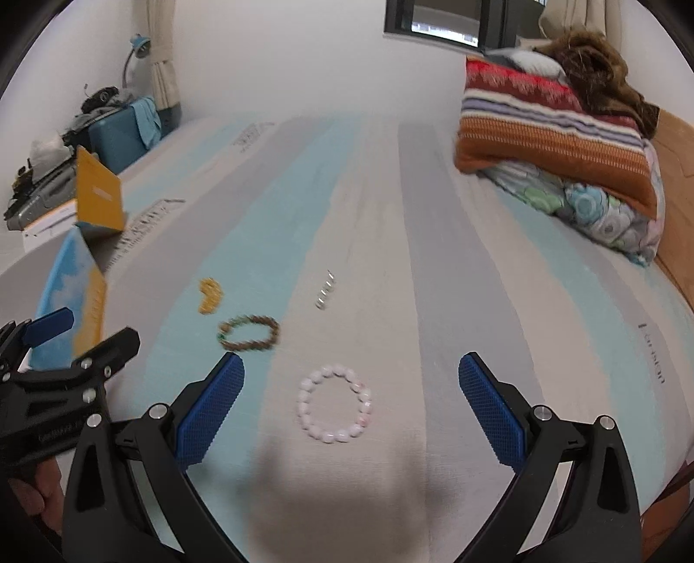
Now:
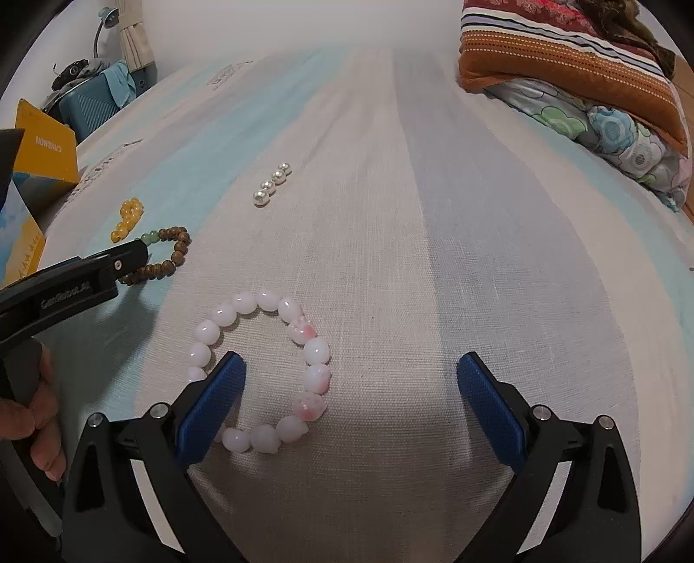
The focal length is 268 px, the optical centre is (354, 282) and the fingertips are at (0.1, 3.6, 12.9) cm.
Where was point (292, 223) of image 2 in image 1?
[344, 322]
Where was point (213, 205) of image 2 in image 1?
[286, 302]
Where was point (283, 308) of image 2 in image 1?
[348, 373]
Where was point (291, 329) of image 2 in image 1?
[352, 384]
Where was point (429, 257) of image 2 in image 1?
[419, 347]
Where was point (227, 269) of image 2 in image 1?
[309, 349]
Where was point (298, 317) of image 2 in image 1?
[356, 379]
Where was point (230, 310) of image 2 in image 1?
[319, 374]
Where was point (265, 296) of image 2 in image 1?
[338, 367]
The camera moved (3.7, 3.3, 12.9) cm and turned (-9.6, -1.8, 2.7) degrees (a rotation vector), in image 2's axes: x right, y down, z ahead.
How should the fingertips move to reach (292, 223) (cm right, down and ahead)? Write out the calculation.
Match in image 1: (344, 322)
Lens distortion: small
With the camera's turn undone = (344, 322) rotated by (9.6, 1.8, -2.7) degrees = (353, 277)
Parallax in x = 353 - 292 = 61 px
Pixels from centre = 353 - 354 = -1 px
Depth = (focal length * move right - pixels from centre * move ahead) / parallax = (268 * 3.7 - (-1) * 12.9) / 61 = (991.6 - (-12.9)) / 61 = 1004.5 / 61 = 16.5 cm
Right of the camera = (x - centre x) * depth / focal length = (292 - 354) * 16.5 / 268 = -3.8 cm
Down from the camera = (y - centre y) * depth / focal length = (223 - 282) * 16.5 / 268 = -3.6 cm
Offset = (right, down, depth) - fingertips = (-3.8, -3.6, 16.5) - (0.1, 3.6, 12.9) = (-3.9, -7.2, 3.6) cm
Would the fingertips close on that exact spot? no
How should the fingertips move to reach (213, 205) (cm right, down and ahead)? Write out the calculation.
Match in image 1: (286, 302)
Lens distortion: too large to triangulate
Depth by eye ~ 17.5 cm
Right of the camera ~ -10.6 cm
Down from the camera ~ -5.7 cm
Offset = (right, down, depth) - fingertips = (-10.6, -5.7, 17.5) - (0.1, 3.6, 12.9) = (-10.7, -9.3, 4.6) cm
Would the fingertips close on that exact spot? no
